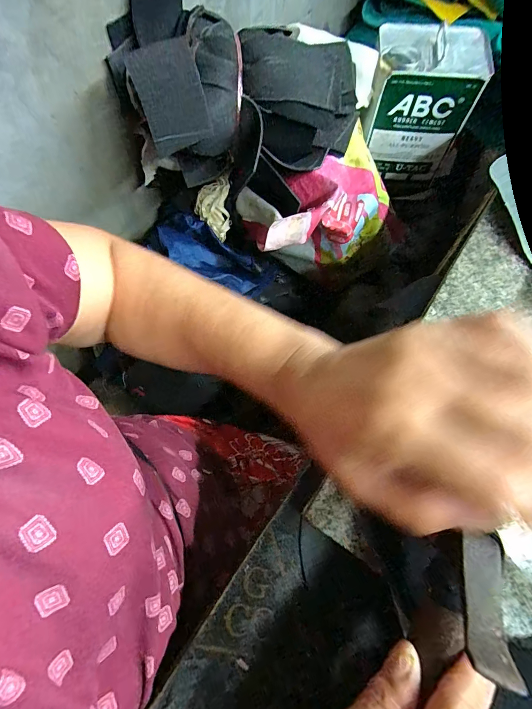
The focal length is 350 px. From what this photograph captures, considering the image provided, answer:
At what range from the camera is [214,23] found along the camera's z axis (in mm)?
427

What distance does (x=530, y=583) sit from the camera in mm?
233

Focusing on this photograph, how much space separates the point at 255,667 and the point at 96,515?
16.0 centimetres

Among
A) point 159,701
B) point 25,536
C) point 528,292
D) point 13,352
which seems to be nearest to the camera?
point 25,536

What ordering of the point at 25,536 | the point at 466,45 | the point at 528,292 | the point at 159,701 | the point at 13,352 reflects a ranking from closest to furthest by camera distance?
the point at 25,536
the point at 13,352
the point at 159,701
the point at 528,292
the point at 466,45

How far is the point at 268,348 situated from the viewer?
8.27 inches

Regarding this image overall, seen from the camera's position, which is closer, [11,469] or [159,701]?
[11,469]

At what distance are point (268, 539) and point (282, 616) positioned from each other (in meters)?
0.048

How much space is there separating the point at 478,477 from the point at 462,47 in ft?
2.117

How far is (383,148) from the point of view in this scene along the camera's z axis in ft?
1.925

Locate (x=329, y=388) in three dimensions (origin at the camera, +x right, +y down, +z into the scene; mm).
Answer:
(31, 16, 170)

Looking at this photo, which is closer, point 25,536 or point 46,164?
point 25,536

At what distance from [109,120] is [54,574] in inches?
20.52

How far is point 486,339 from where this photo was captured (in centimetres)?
13.6

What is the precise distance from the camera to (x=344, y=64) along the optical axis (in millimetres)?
449

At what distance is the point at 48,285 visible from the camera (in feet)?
0.637

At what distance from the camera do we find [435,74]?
49.0cm

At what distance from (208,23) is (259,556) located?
580mm

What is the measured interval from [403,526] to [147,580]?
0.522 feet

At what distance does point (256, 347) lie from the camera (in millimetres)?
211

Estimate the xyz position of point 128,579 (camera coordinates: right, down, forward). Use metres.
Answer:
(-0.077, 0.125, 0.196)

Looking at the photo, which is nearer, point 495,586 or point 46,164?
point 495,586

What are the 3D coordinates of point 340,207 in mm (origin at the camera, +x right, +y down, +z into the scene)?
(98, -194, 464)
